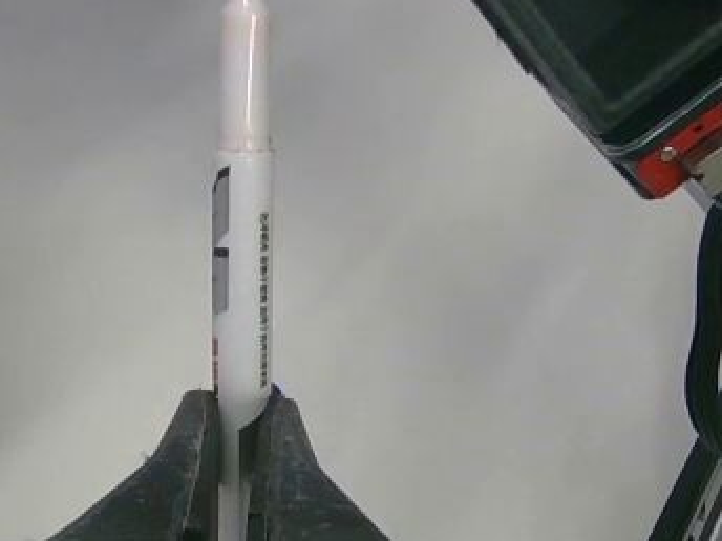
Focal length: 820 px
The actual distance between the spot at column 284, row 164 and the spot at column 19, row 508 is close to 21.3 cm.
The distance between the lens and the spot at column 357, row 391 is 38.4 cm.
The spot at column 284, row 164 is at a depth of 41.8 cm.
